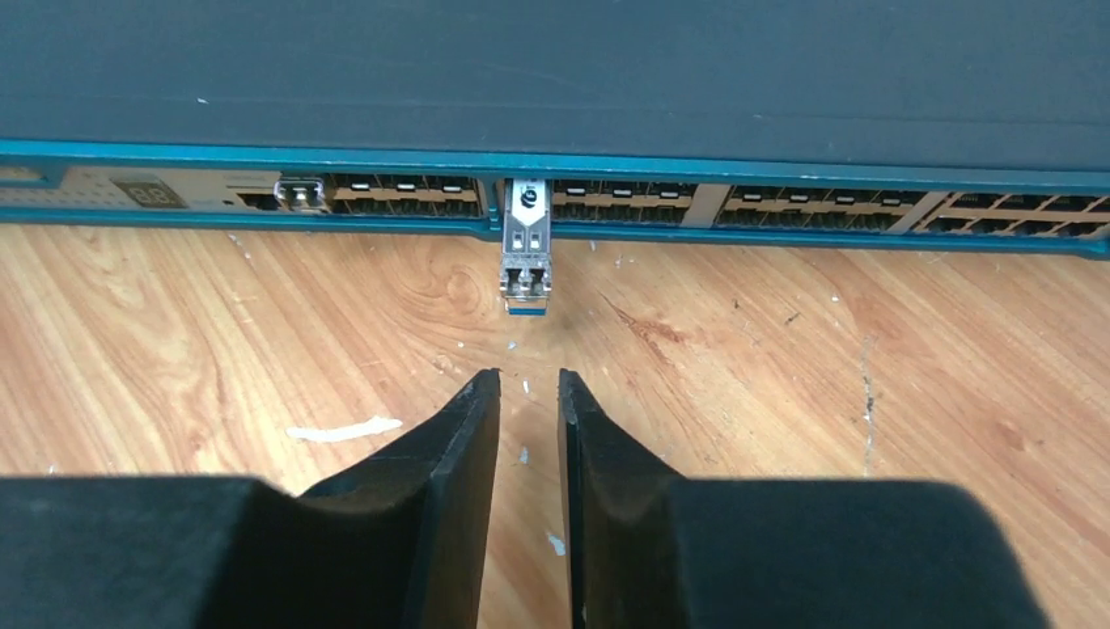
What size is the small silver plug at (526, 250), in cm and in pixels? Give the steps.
True span ≈ 3.9 cm
Edges: (526, 178), (526, 315)
Apparent span = 315 − 178 = 137 px
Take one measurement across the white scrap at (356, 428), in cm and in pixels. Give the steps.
True span ≈ 3.3 cm
Edges: (292, 438), (400, 422)
Apparent span = √((400 − 292)² + (438 − 422)²) = 109 px
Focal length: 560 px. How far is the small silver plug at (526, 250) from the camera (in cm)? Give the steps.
Distance = focal length × true span / apparent span = 560 × 3.9 / 137 = 15.9 cm
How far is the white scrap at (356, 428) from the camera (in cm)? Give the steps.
Distance = focal length × true span / apparent span = 560 × 3.3 / 109 = 17.0 cm
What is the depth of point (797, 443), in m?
0.168
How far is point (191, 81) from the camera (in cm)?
16.7
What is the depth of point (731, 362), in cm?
17.8
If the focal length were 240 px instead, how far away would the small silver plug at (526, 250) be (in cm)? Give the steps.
Distance = focal length × true span / apparent span = 240 × 3.9 / 137 = 6.8 cm
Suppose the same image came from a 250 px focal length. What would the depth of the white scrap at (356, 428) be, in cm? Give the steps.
Distance = focal length × true span / apparent span = 250 × 3.3 / 109 = 7.6 cm
